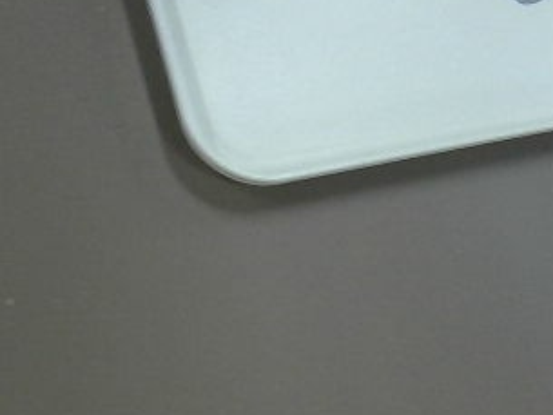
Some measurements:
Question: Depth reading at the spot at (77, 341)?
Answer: 12.2 inches.

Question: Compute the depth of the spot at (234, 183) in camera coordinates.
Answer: 13.9 inches.

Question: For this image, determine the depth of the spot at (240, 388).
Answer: 12.8 inches.

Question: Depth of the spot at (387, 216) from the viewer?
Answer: 14.7 inches.

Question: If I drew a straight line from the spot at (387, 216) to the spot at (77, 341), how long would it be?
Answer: 5.7 inches.

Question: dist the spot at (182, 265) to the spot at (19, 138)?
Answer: 3.1 inches.

